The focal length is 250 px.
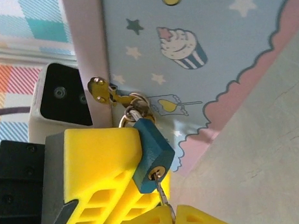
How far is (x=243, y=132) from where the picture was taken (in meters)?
0.213

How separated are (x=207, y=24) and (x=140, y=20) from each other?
0.022m

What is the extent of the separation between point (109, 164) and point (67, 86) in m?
0.096

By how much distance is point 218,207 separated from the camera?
9.77 inches

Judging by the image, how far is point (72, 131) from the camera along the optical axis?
117mm

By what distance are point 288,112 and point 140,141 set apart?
0.343 ft

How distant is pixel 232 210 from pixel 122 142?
15.7 centimetres

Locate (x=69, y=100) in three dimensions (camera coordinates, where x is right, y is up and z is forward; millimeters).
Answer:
(-56, 8, 184)

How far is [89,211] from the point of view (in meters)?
0.116

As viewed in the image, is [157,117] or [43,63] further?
[43,63]

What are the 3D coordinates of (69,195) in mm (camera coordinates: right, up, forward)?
(-32, -34, 103)

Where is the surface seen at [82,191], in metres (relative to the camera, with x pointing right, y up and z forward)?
(-0.027, -0.032, 0.103)

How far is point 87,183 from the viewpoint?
0.104m

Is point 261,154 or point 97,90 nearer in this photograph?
point 97,90

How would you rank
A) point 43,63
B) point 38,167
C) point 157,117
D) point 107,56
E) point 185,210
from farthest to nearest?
1. point 43,63
2. point 38,167
3. point 157,117
4. point 107,56
5. point 185,210

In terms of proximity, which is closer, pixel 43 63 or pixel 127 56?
pixel 127 56

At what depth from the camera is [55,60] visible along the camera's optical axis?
2.650ft

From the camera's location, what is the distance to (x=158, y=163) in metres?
0.105

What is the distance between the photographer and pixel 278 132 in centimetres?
16.5

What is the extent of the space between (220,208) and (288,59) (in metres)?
0.157

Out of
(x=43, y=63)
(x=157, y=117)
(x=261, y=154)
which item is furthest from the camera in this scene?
(x=43, y=63)

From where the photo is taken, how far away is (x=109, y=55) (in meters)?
0.104

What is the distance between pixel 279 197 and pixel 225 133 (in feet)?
0.316
